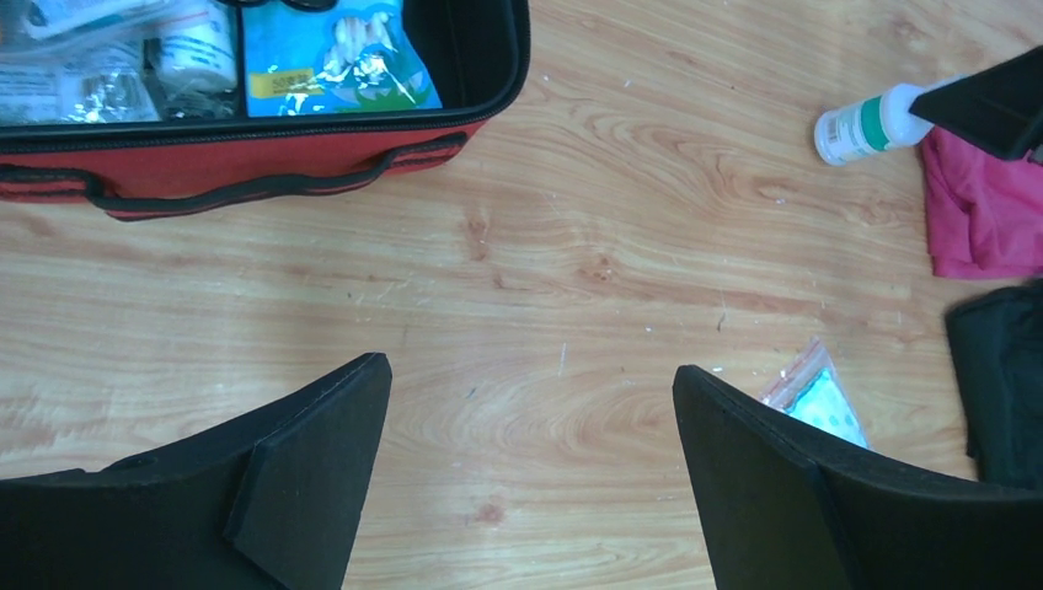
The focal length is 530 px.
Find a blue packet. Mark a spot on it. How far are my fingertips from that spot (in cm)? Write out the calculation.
Where the fingertips would meet: pixel (528, 366), depth ≈ 14.9 cm
Blue packet: pixel (331, 60), depth ≈ 26.3 cm
Forward = object depth - fingertip depth = 26.3 - 14.9 = 11.4 cm
Right of the fingertips ≈ -9.9 cm
Down from the fingertips ≈ -13.8 cm
Straight-line distance = √(forward² + right² + down²) = √(11.4² + (-9.9)² + (-13.8)²) = 20.5 cm
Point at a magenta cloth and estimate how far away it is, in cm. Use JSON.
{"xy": [983, 189], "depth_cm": 51.1}
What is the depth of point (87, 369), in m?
0.244
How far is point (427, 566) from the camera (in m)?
0.305
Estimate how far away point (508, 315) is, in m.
0.332
